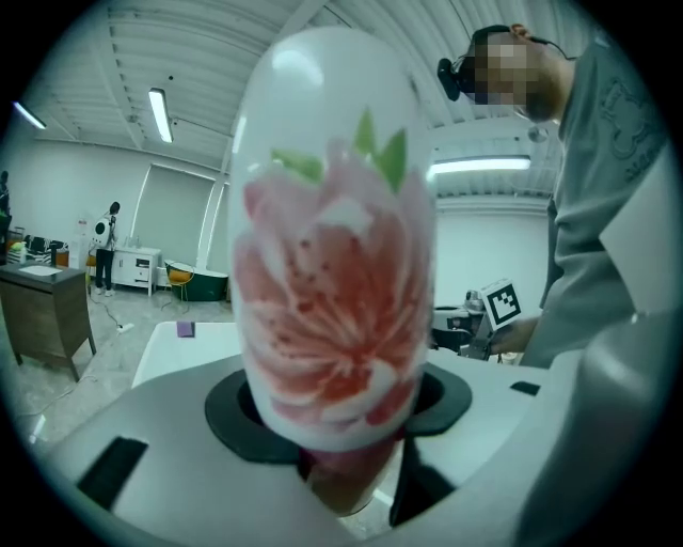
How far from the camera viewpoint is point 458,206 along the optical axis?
2.261 meters

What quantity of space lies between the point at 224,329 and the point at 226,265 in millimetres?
2912

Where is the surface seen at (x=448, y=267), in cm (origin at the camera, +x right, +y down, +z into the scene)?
(190.6, -6.3, 252.2)

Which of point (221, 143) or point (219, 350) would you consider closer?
point (219, 350)

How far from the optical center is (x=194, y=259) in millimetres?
2726

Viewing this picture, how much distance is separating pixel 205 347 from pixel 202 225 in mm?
3093

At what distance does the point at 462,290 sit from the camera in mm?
2317

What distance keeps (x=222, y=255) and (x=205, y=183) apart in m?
1.652

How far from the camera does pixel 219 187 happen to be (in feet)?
9.064

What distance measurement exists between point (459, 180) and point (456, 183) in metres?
0.096

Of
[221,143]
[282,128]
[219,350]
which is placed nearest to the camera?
[282,128]

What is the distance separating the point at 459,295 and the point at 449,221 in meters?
1.341

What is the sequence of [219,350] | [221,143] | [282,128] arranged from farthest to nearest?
1. [221,143]
2. [219,350]
3. [282,128]

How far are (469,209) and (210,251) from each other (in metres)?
5.147

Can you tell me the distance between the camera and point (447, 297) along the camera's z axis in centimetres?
248.1

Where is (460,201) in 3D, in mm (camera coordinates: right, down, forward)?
(2057, -1199, 2256)

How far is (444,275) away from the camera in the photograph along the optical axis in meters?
2.567

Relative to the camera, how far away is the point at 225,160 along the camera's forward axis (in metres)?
2.236

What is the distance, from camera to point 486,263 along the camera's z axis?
6.848ft

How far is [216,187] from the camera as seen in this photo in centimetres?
271.7

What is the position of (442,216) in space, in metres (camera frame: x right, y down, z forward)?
(1.924, -1.038, 2.659)
